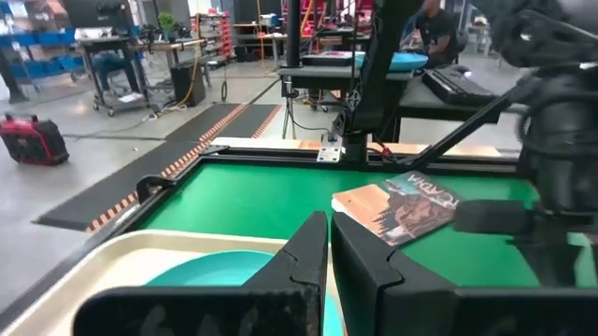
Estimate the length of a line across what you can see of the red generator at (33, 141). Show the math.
Physical size ~ 43.9 cm
Edge pixels: (32, 163), (36, 115)
Apparent size = sqrt((36 - 32)**2 + (163 - 115)**2) = 48 px
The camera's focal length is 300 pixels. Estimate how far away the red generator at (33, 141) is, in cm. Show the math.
Distance = focal length * physical size / apparent size = 300 * 43.9 / 48 = 274.4 cm
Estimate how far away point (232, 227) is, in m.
0.523
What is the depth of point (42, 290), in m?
0.406
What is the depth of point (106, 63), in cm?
404.9
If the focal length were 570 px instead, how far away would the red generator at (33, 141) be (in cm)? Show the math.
Distance = focal length * physical size / apparent size = 570 * 43.9 / 48 = 521.3 cm
